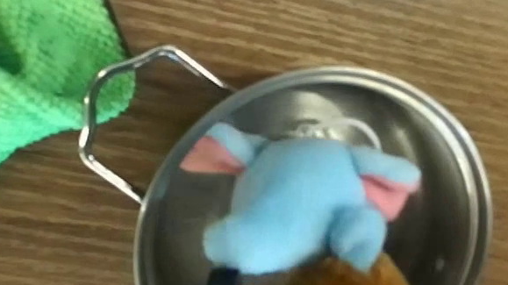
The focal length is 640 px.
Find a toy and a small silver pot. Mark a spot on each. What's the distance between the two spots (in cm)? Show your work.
Toy: pixel (324, 189), depth: about 16.1 cm
Small silver pot: pixel (437, 242), depth: about 20.6 cm
Gap across the image: about 4.0 cm
Depth gap = 20.6 - 16.1 = 4.5 cm
Distance = sqrt(gap across the image^2 + depth gap^2) = sqrt(4.0^2 + 4.5^2) = 6.0 cm
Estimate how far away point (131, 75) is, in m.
0.175
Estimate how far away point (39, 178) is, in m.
0.187
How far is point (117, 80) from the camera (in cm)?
17.2
